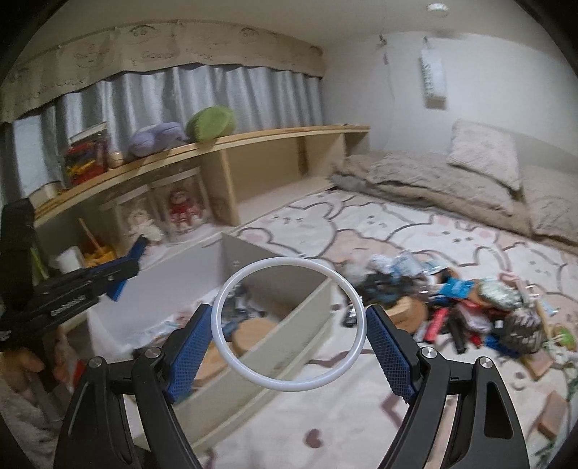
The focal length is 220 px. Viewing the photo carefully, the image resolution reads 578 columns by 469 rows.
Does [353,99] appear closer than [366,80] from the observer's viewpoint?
No

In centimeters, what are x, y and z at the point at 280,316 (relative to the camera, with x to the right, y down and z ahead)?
(-1.9, 11.8, 37.2)

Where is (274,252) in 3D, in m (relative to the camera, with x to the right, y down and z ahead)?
(-0.025, 0.007, 0.349)

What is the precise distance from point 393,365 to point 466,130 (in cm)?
119.4

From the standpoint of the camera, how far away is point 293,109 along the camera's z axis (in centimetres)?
109.7

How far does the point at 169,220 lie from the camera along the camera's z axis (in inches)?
23.81

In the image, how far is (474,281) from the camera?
347mm

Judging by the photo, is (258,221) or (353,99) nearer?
(258,221)

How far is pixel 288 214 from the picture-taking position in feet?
2.521

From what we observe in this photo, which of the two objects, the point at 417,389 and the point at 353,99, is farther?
the point at 353,99

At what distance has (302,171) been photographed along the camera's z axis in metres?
1.227

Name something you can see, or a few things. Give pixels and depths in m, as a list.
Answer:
- long wooden wall shelf [253,139]: 0.640 m
- open white rectangular container [173,274]: 0.375 m

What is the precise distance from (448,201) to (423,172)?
0.517 ft

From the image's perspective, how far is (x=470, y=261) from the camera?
45.1 centimetres

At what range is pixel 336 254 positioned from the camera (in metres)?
0.566

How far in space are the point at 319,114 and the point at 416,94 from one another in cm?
65.1

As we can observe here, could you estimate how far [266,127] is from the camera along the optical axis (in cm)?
101.9

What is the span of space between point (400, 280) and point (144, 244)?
14.70 inches
